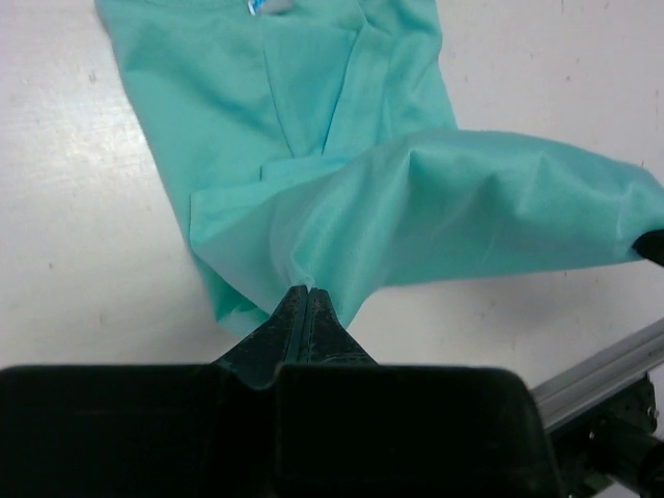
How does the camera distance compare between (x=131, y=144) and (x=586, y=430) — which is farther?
(x=586, y=430)

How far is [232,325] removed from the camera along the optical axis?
0.283m

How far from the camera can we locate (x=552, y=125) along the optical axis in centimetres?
39.7

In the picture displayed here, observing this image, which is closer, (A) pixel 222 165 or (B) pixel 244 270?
(B) pixel 244 270

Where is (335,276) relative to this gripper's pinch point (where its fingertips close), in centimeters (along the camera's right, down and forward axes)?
(1.0, -0.7, 1.2)

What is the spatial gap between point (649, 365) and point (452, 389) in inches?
23.88

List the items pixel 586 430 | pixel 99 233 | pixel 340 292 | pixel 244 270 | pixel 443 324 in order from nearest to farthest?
pixel 340 292, pixel 244 270, pixel 99 233, pixel 443 324, pixel 586 430

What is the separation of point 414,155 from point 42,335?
248mm

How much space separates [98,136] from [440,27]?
0.850ft

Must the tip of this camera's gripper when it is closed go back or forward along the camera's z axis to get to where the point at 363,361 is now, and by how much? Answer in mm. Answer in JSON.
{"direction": "back", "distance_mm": 67}

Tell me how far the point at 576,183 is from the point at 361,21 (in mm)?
196

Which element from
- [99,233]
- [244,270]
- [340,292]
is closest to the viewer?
[340,292]

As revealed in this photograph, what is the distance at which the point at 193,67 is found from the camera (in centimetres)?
25.8

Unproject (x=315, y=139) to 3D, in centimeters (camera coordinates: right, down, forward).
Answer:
(-0.6, -8.3, 29.8)

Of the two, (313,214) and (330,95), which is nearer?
(313,214)

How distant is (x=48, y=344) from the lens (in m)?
0.253

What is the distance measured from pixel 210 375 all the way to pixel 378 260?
0.138m

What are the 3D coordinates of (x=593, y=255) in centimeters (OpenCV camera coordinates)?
(13.9, 0.1, 20.8)

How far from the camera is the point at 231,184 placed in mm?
280

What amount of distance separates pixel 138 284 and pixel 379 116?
211 millimetres

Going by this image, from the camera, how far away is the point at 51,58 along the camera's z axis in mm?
240

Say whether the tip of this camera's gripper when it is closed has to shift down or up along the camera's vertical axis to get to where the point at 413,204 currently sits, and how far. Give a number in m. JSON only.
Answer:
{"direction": "up", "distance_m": 0.038}

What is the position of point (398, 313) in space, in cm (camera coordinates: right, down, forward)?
(6.4, 5.2, 34.9)

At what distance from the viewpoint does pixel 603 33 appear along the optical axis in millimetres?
411

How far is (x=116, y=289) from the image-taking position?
26.5 cm

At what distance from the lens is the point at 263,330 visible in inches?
4.00

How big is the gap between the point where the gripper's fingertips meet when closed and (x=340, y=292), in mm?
16
